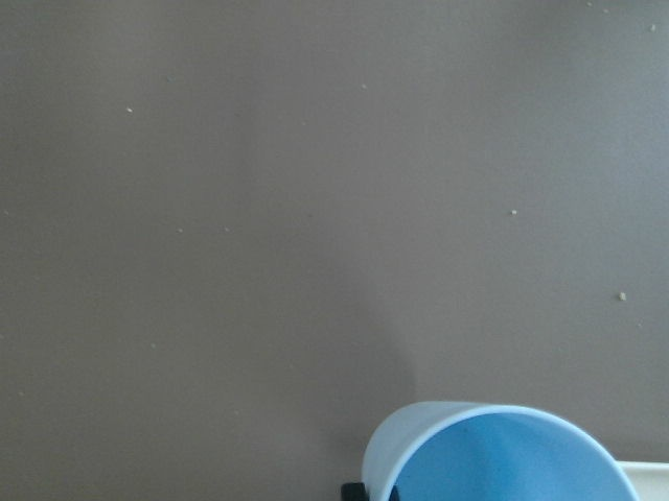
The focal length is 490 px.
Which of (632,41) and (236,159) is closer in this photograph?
(236,159)

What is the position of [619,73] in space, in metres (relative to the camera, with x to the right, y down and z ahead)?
(0.171, -0.109, 0.292)

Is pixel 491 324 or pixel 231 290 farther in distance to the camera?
pixel 491 324

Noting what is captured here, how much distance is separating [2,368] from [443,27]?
10.94 inches

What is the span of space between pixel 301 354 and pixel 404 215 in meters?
0.088

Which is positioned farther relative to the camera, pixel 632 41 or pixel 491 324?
pixel 632 41

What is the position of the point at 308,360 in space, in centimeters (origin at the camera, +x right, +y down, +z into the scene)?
(-1.3, 5.2, 23.6)

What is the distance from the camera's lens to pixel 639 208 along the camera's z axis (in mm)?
283

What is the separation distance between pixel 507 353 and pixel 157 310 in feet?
0.584

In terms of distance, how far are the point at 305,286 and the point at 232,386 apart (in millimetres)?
58

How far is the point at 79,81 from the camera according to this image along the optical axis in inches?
9.09

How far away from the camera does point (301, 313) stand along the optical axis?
0.781 feet

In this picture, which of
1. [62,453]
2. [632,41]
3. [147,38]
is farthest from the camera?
[632,41]

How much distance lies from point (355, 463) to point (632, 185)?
0.223 meters

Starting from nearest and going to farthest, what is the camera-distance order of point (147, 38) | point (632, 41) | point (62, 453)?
point (62, 453)
point (147, 38)
point (632, 41)

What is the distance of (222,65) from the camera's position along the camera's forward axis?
24.5 cm

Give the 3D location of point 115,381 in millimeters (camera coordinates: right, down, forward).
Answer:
(-98, 58, 218)

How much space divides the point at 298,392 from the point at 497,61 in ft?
0.696

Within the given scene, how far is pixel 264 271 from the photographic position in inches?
9.33

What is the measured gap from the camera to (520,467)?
215 mm

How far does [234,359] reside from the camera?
0.229 meters

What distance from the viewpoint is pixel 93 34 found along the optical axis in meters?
0.235

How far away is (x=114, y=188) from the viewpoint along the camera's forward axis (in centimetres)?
22.8
